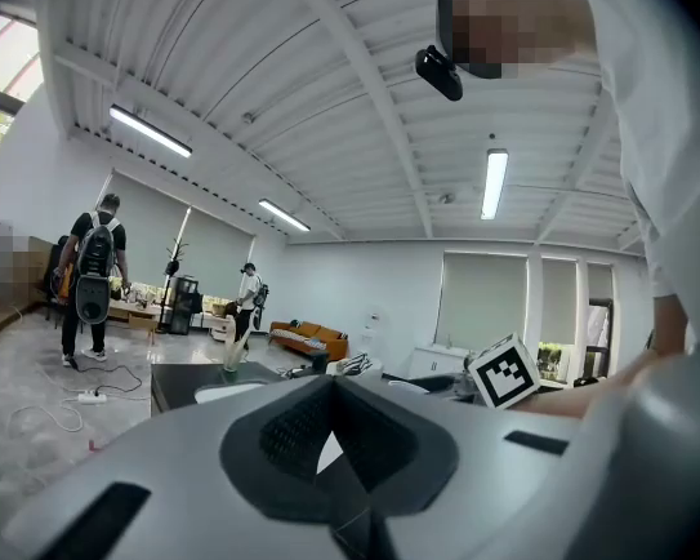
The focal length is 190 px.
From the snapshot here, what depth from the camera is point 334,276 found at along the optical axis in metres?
4.484

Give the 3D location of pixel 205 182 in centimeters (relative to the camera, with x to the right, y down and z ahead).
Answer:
(-273.4, -191.3, 294.0)

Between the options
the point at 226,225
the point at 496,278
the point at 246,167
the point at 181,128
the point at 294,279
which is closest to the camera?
the point at 181,128

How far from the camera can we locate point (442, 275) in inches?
138.80

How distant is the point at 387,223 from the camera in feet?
12.282

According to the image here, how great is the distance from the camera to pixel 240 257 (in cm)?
436.9

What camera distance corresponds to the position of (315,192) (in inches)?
120.32

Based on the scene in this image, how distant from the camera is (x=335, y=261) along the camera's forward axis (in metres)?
4.565

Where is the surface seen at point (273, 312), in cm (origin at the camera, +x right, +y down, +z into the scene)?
(-208.5, 90.9, 505.1)

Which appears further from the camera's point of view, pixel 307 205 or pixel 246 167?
pixel 307 205

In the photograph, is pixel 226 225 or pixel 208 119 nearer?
pixel 208 119

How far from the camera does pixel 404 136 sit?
1658mm

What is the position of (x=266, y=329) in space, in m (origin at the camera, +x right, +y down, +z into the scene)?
(-2.282, 1.369, 4.931)

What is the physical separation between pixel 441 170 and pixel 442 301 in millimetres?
2239

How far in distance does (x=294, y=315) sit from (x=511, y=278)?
15.435 feet

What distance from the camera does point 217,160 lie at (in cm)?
234.0

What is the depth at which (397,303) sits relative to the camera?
147.05 inches

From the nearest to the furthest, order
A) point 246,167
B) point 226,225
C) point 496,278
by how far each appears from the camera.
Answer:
point 246,167
point 496,278
point 226,225

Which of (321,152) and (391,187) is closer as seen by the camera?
(321,152)

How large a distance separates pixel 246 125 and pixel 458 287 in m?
4.039

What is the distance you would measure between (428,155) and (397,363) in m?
3.312

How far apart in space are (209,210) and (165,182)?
1089 mm

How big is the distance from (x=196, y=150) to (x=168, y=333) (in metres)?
3.124
